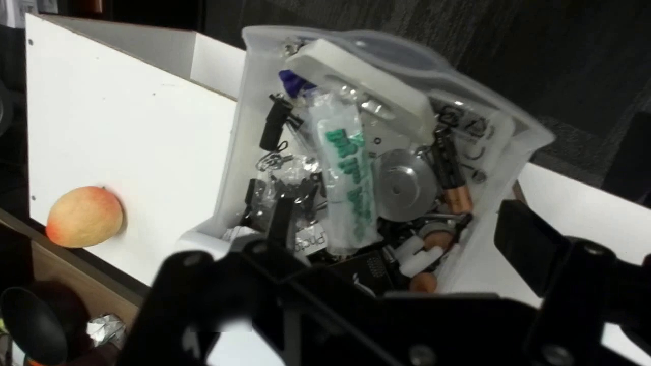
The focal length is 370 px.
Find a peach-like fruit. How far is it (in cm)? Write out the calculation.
Location: (85, 217)
Endpoints: (83, 187), (86, 247)
Size in pixels = √((86 − 83)² + (247 − 187)²) = 60 px
True size ≈ 7.2 cm
Distance from the camera = focal length × true size ÷ size in pixels = 370 × 7.2 ÷ 60 = 44.4 cm
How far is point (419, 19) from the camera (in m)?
1.01
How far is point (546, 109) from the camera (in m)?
0.98
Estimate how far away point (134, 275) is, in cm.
51.5
